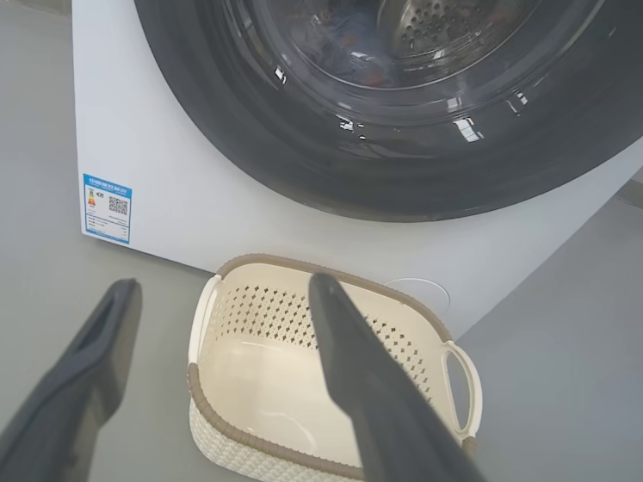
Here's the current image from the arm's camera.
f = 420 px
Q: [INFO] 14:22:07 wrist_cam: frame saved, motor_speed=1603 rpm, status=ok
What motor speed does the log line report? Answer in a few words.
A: 1603 rpm
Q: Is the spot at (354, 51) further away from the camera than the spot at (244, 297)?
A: No
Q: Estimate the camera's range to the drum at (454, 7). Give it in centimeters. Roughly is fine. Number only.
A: 38
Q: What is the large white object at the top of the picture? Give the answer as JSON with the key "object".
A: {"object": "front-loading washing machine"}
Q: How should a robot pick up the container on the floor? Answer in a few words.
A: Lift it by its side handles.
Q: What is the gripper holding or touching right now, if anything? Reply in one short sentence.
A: The gripper doesn't appear to be holding anything.
